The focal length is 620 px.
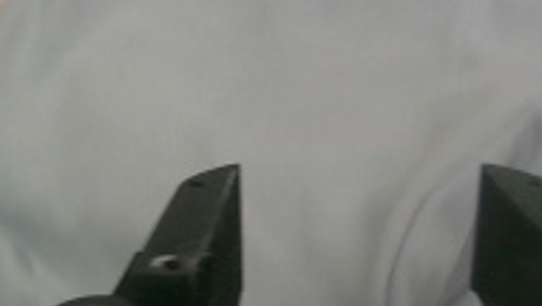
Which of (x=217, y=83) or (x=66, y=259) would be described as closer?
(x=66, y=259)

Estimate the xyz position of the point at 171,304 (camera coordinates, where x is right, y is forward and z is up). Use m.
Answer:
(-0.012, 0.074, -0.018)

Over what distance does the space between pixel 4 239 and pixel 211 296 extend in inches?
6.87

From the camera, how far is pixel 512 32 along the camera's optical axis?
0.747 feet

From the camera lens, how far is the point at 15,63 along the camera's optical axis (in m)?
0.324

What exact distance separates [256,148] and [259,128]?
0.46 inches

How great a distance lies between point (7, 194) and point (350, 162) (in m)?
0.138

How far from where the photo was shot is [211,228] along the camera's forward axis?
8.6cm

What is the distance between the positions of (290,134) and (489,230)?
0.133 metres

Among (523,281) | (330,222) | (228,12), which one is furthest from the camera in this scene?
(228,12)

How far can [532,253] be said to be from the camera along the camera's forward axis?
8.1cm

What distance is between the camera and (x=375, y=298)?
0.508 feet

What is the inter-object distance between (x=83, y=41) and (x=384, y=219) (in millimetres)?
228

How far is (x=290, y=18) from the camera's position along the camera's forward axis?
0.301 metres

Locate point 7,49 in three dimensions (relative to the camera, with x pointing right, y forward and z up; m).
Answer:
(-0.138, 0.333, 0.054)

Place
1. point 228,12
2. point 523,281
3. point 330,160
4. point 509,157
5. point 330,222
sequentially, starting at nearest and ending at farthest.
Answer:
1. point 523,281
2. point 509,157
3. point 330,222
4. point 330,160
5. point 228,12

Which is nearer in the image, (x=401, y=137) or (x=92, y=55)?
(x=401, y=137)

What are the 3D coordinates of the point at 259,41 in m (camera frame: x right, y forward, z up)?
(-0.005, 0.293, 0.052)

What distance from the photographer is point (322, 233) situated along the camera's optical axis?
0.183 metres

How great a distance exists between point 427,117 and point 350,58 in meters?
0.060

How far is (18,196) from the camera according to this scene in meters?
0.243

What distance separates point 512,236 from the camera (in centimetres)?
8.7
